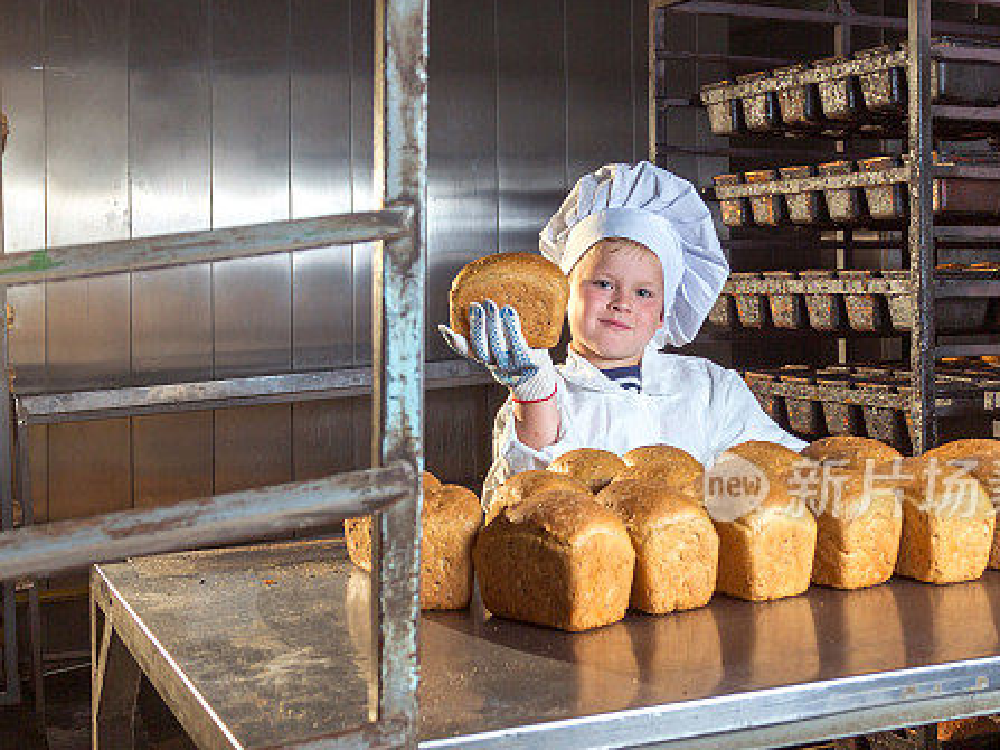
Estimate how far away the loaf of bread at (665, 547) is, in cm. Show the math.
Endpoints: (646, 478), (686, 612)
Actual size ≈ 18.8 cm
Size in the image = √((686 − 646)² + (612 − 478)²) = 140 px
Focal length ≈ 1320 px
Distance = focal length × actual size ÷ size in the image = 1320 × 18.8 ÷ 140 = 177.3 cm
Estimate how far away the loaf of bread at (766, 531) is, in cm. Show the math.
Endpoints: (760, 441), (760, 603)
Actual size ≈ 22.6 cm
Size in the image = 603 − 441 = 162 px
Distance = focal length × actual size ÷ size in the image = 1320 × 22.6 ÷ 162 = 184.1 cm
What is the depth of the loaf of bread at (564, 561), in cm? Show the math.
Endpoints: (473, 561), (636, 561)
Actual size ≈ 21.1 cm
Size in the image = 636 − 473 = 163 px
Distance = focal length × actual size ÷ size in the image = 1320 × 21.1 ÷ 163 = 170.9 cm
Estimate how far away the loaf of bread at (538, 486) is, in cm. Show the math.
Endpoints: (485, 518), (588, 488)
Actual size ≈ 15.5 cm
Size in the image = √((588 − 485)² + (518 − 488)²) = 107 px
Distance = focal length × actual size ÷ size in the image = 1320 × 15.5 ÷ 107 = 191.2 cm
